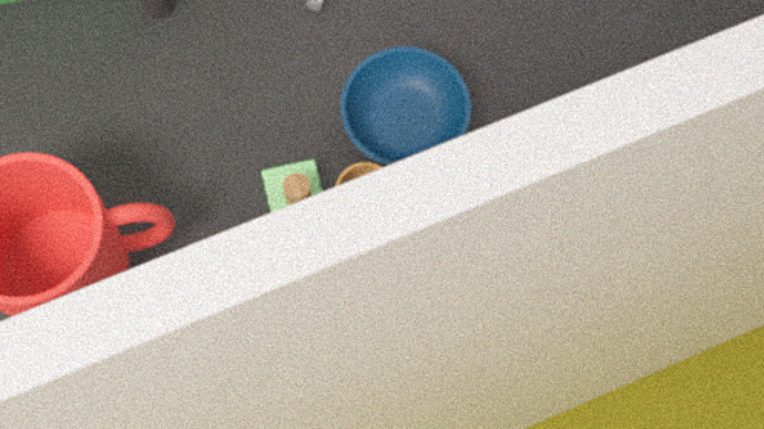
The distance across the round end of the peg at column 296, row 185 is 16 millimeters.
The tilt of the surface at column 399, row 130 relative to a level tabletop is 0°.
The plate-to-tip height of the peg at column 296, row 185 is 18 millimeters.
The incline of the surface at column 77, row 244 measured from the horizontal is 0°.
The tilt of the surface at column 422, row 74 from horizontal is 49°.
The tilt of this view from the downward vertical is 18°.
